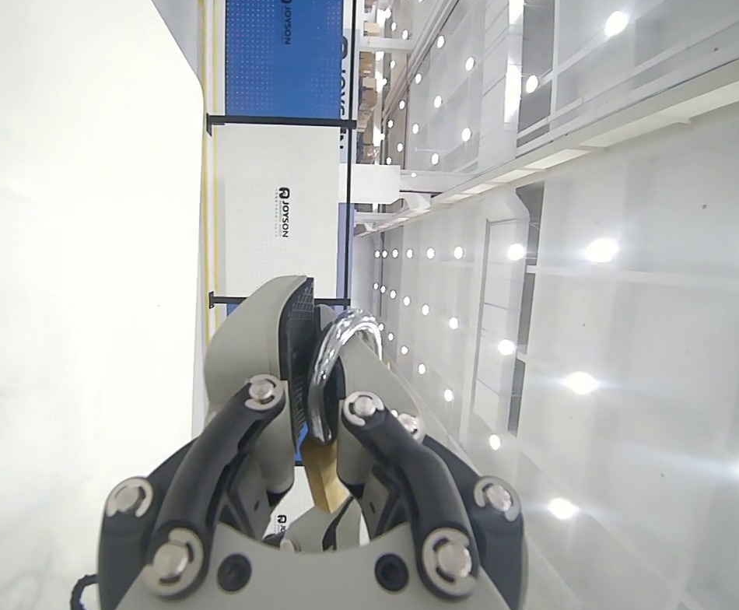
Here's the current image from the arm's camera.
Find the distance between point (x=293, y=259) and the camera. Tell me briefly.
Measured from the camera, point (x=293, y=259) is 2.92 metres away.
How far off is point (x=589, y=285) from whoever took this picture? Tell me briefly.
The distance from the camera to point (x=589, y=285) is 5.71 metres.
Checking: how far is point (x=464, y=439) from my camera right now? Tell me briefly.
Point (x=464, y=439) sits 8.72 metres from the camera.
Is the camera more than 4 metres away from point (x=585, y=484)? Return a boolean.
true
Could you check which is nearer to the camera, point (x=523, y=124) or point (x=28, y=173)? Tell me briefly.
Comparing how far point (x=523, y=124) and point (x=28, y=173) are from the camera, the nearer is point (x=28, y=173).
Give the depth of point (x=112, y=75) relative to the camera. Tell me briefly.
The camera is separated from point (x=112, y=75) by 0.28 metres.
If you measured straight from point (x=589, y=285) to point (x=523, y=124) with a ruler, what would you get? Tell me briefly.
Measured point to point, point (x=589, y=285) and point (x=523, y=124) are 2.71 metres apart.
